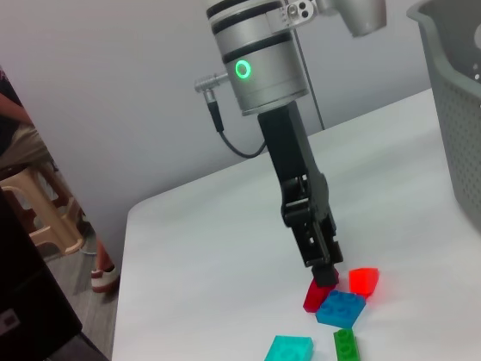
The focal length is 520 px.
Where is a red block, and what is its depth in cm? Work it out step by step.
Pixel: (364, 281)
Edge pixels: (348, 283), (377, 283)
Span in the image = 377 - 348 = 29 px
Physical span ≈ 2.5 cm
Depth = focal length × physical span / span in the image = 520 × 2.5 / 29 = 44.8 cm
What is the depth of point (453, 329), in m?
0.390
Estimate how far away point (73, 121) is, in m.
0.735
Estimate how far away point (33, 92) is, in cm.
71.2
